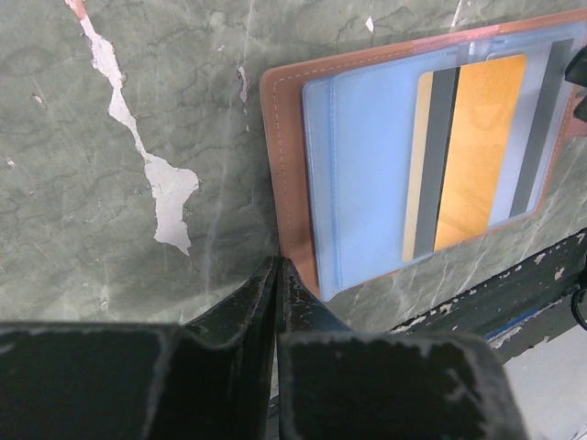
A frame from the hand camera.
<question>The surface at (197, 295) — depth? Say it as you would aloud.</question>
<answer>one hundred forty-four millimetres</answer>
<question>please estimate depth for the surface at (445, 255)
Say it as you would aloud.</question>
<answer>two hundred millimetres</answer>
<question>Given 70 millimetres, is the surface at (129, 83) nearer the camera than that?</question>
<answer>no</answer>
<question>which is deeper the surface at (566, 121) or the surface at (311, 229)</question>
<answer>the surface at (566, 121)</answer>
<question>Camera-wise, the surface at (416, 66) or the surface at (568, 423), which is closer?</question>
<answer>the surface at (416, 66)</answer>
<question>Not the pixel distance, the real one: how far is the surface at (566, 121) from the surface at (197, 295)? Say it as you would aloud.</question>
<answer>one hundred ninety-seven millimetres</answer>
